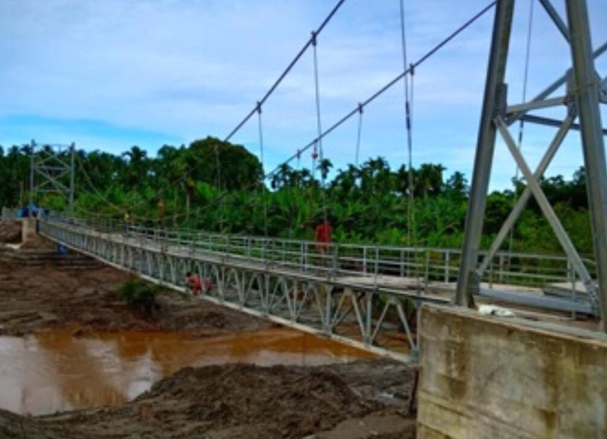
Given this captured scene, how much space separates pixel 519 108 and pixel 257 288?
11.0 meters

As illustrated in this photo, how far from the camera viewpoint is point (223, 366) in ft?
54.6

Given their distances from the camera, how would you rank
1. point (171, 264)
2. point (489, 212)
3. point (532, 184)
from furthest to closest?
point (489, 212)
point (171, 264)
point (532, 184)

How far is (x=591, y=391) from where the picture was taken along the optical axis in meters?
6.79

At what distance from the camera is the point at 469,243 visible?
30.0 ft

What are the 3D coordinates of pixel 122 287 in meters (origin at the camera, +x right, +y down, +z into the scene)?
(-8.75, 3.30, 30.42)

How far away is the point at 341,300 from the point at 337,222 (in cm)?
2183

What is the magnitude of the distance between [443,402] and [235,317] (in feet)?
68.4

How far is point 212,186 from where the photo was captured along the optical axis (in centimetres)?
4297

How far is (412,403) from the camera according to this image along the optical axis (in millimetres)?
12415

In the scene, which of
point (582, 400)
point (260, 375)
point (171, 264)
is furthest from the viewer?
point (171, 264)

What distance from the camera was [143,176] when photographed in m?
57.0

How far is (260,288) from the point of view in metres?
14.4

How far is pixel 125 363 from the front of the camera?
21977 mm

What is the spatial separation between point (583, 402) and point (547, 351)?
66 centimetres

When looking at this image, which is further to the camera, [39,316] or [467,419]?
[39,316]

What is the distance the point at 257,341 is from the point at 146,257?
22.2 ft

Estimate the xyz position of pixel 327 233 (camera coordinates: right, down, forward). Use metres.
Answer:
(0.59, 0.33, 15.44)

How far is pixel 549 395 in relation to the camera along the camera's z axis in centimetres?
722

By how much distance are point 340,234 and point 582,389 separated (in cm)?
2384

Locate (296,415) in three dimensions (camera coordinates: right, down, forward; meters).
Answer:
(-0.15, 4.06, 13.11)

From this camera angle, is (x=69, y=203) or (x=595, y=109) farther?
(x=69, y=203)

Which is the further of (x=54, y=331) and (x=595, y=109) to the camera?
(x=54, y=331)
